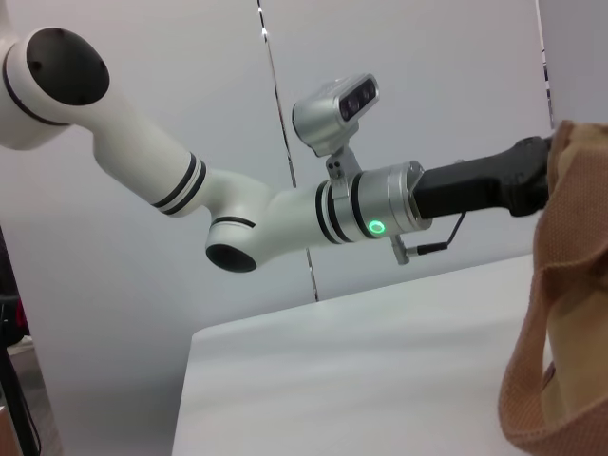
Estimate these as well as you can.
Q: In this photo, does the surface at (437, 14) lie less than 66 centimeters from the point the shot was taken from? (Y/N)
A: N
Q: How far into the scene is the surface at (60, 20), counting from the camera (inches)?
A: Approximately 30.5 inches.
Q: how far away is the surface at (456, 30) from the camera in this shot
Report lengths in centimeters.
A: It's roughly 83.9 centimeters from the lens.
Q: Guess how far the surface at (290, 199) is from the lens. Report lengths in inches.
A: Depth: 22.6 inches.
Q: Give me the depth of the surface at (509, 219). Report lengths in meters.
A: Somewhere near 0.888 meters.
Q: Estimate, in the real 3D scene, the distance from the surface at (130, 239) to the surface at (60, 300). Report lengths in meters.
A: It's about 0.131 meters.
